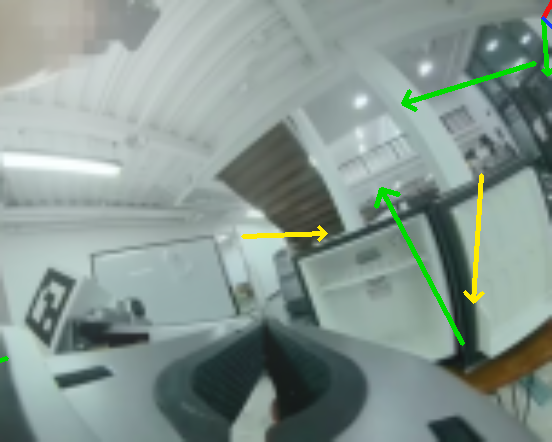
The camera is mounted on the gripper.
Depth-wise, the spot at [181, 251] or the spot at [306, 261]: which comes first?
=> The spot at [306, 261], by the look of it.
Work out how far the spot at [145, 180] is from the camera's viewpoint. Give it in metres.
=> Looks like 2.04 m.
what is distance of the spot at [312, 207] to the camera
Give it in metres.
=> I'd estimate 2.93 m.
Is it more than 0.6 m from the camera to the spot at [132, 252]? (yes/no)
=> Yes
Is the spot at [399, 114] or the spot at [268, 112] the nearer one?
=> The nearer one is the spot at [399, 114].
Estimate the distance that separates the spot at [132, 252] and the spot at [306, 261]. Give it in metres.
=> Roughly 1.50 m.
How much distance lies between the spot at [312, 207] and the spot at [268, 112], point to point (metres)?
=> 1.70 m or so.
